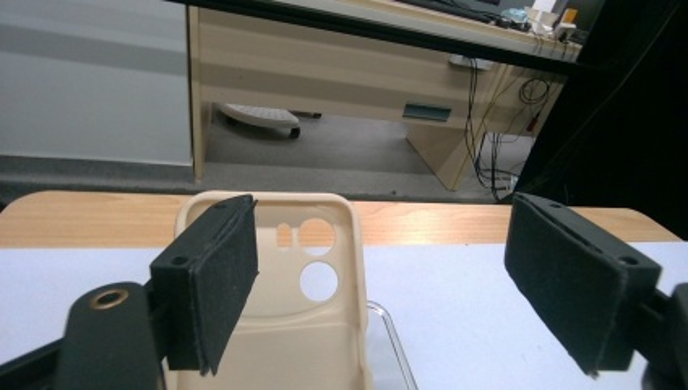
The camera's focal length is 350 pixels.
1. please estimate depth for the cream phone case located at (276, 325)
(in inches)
Roughly 6.0 inches from the viewpoint.
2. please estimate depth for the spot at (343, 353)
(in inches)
Roughly 6.1 inches from the viewpoint.
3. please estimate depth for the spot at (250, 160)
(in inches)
Roughly 63.4 inches from the viewpoint.
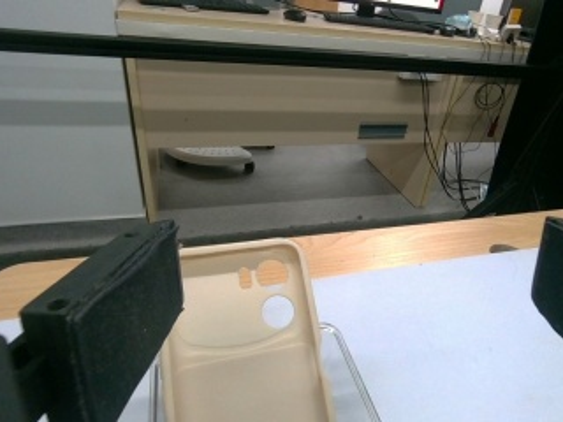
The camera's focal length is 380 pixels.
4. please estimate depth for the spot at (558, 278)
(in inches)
Roughly 3.1 inches from the viewpoint.
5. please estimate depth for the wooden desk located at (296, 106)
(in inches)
Roughly 54.1 inches from the viewpoint.
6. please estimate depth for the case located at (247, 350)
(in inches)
Roughly 8.1 inches from the viewpoint.
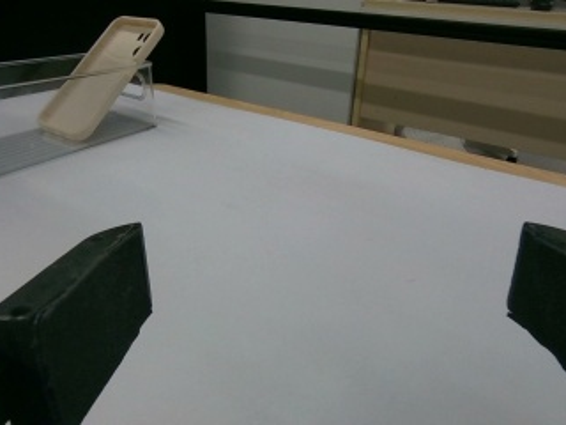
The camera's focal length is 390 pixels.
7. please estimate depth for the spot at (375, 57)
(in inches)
Roughly 56.2 inches from the viewpoint.
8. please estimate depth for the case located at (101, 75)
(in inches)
Roughly 16.0 inches from the viewpoint.
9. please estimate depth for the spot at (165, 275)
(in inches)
Roughly 9.3 inches from the viewpoint.
